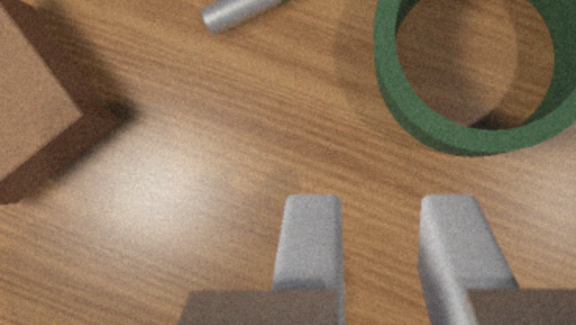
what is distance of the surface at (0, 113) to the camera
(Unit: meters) 0.252
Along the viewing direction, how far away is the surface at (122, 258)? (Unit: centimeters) 27.7
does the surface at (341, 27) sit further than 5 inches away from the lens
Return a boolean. true
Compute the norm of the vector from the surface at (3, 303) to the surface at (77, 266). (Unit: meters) 0.041
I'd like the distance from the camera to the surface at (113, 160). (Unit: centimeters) 27.9
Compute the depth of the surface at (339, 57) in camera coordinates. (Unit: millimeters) 262
